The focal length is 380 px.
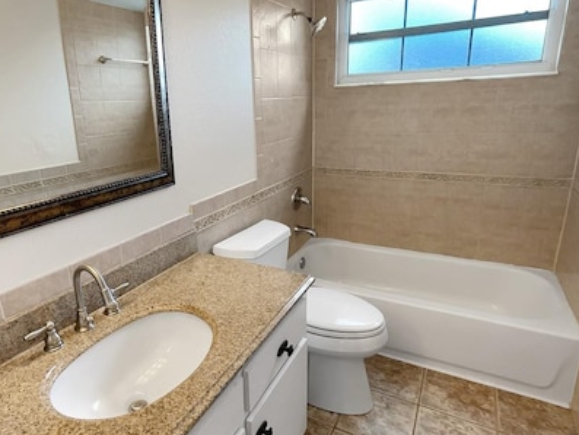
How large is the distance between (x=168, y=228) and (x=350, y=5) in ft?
6.54

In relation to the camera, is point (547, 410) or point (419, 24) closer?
point (547, 410)

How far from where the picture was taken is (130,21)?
1.13 meters

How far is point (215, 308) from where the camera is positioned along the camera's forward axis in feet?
3.73

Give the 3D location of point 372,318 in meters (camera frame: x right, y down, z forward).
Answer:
(0.36, 0.46, 1.80)

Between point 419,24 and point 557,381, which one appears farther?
point 419,24

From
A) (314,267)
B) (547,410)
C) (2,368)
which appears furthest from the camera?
(314,267)

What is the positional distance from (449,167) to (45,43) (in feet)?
7.38

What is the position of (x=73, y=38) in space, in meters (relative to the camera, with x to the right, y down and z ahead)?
(-0.62, -0.51, 1.00)

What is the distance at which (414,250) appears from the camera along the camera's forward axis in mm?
2727

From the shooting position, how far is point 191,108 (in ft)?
4.73

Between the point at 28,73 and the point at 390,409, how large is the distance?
77.6 inches

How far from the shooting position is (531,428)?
6.02ft

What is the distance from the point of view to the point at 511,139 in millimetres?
2323

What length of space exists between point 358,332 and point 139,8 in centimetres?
151

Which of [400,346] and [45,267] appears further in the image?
[400,346]

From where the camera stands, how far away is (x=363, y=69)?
2564 millimetres

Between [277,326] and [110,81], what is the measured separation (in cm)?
92

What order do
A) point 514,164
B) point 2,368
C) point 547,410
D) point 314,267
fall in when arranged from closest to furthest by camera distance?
point 2,368
point 547,410
point 514,164
point 314,267

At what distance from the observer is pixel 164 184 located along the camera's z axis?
1.34 metres

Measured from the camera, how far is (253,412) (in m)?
1.08

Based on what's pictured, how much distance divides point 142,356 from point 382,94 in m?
2.10

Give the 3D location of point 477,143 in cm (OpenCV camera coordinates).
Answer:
(109, -44, 239)
